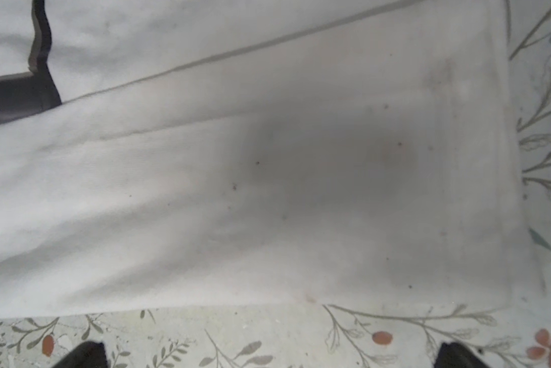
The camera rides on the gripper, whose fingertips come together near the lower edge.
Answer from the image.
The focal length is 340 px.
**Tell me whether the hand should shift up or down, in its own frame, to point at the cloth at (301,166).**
up

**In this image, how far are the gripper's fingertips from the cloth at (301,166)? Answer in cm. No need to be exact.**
7 cm

